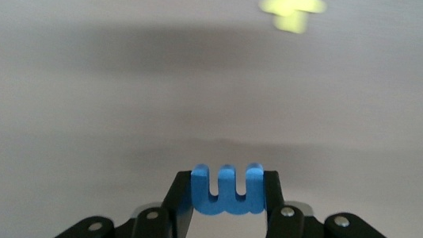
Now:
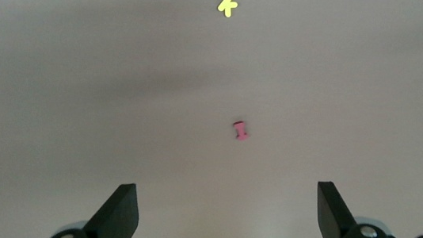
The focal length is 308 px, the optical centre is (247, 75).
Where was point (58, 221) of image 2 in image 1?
out of view
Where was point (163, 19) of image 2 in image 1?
[145, 14]
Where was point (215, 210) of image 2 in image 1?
out of view
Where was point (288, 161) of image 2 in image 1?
out of view
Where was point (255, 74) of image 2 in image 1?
[334, 178]
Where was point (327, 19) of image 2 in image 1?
out of view
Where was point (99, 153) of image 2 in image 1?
out of view
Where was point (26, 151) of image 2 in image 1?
out of view
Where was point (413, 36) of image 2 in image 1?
out of view
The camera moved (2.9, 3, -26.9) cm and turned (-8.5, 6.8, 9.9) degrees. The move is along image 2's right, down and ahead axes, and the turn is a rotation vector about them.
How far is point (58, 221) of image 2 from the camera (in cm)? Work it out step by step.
In image 1: out of view, so can't triangulate
Depth by eye ≈ 52.3 cm
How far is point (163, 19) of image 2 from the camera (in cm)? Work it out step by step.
In image 1: (145, 14)
Lens distortion: small
Corrected for the turn = (145, 14) rotated by (8.5, -6.8, -9.9) degrees = (84, -16)
Parallax in x = 84 - 163 = -79 px
Pixels from centre = 84 - 247 = -163 px
Depth = (focal length * move right - pixels from centre * move ahead) / parallax = (308 * 2.9 - (-163) * (-26.9)) / (-79) = (893.2 - 4384.7) / (-79) = -3491.5 / (-79) = 44.2 cm
